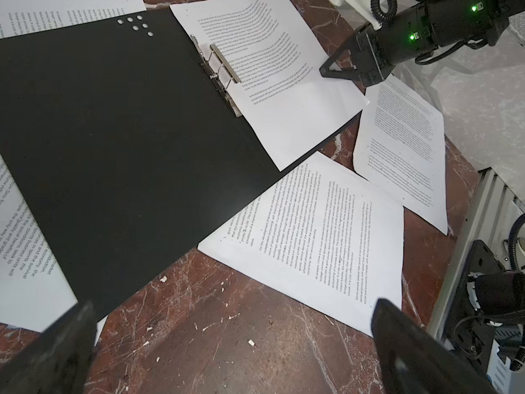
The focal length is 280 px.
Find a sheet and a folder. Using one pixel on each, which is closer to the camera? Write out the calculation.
Sheet: at (294, 106), depth ≈ 46.1 cm
Folder: at (137, 161), depth ≈ 32.4 cm
Compare the depths: 32.4 < 46.1
Closer: folder
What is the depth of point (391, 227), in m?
0.438
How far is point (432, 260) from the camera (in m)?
0.444
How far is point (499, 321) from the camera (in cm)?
40.3
